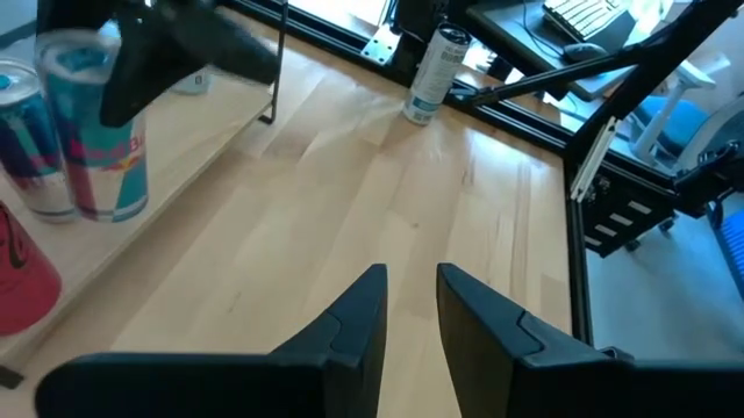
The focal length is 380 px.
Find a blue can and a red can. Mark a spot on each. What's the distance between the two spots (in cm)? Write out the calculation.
Blue can: at (76, 52), depth ≈ 21.9 cm
Red can: at (29, 276), depth ≈ 25.8 cm
Offset in the image plane ≈ 15.2 cm
Depth offset = 25.8 - 21.9 = 3.9 cm
Total distance = sqrt(offset in the image plane^2 + depth offset^2) = sqrt(15.2^2 + 3.9^2) = 15.7 cm
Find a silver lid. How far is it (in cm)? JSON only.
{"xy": [19, 80], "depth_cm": 25.6}
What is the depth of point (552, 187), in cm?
65.9
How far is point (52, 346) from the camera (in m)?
0.320
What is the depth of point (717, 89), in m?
1.743
